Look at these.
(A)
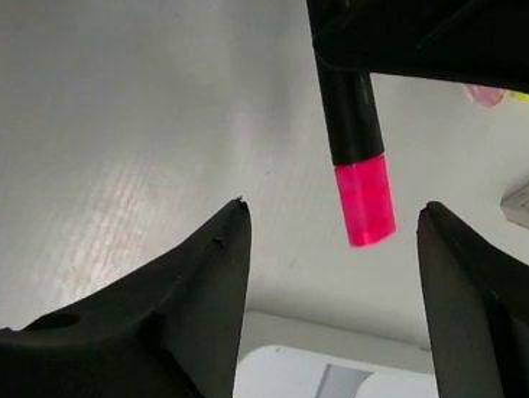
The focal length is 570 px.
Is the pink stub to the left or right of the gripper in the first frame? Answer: right
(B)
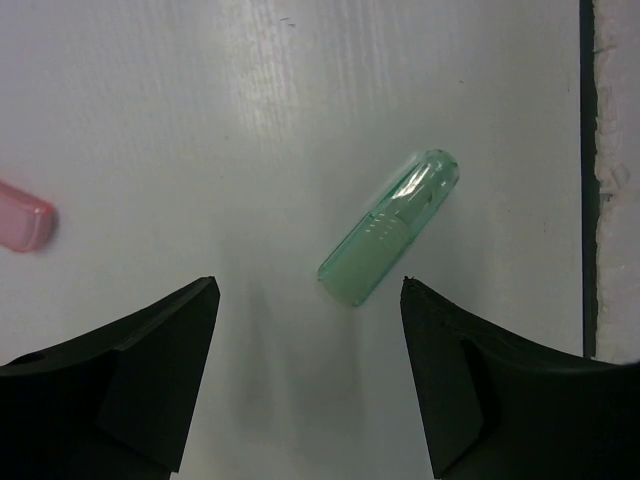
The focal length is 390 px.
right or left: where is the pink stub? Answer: left
